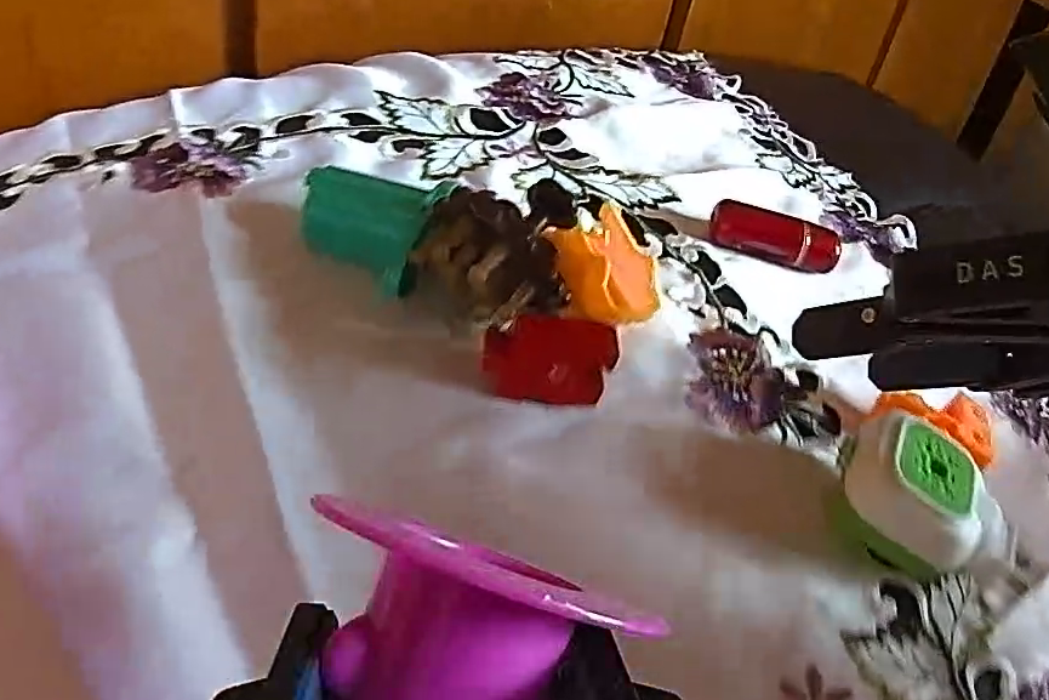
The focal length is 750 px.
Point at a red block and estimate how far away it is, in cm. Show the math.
Pixel: (541, 356)
Edges: (481, 353), (614, 366)
Apparent size = √((614 − 481)² + (366 − 353)²) = 134 px
Actual size ≈ 4.8 cm
Depth = focal length × actual size / apparent size = 750 × 4.8 / 134 = 26.9 cm
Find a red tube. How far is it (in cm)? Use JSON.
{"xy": [769, 235], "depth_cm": 34.7}
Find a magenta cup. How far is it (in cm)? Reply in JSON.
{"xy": [439, 679], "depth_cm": 9.4}
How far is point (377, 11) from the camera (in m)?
0.465
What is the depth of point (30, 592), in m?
0.196
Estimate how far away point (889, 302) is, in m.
0.204
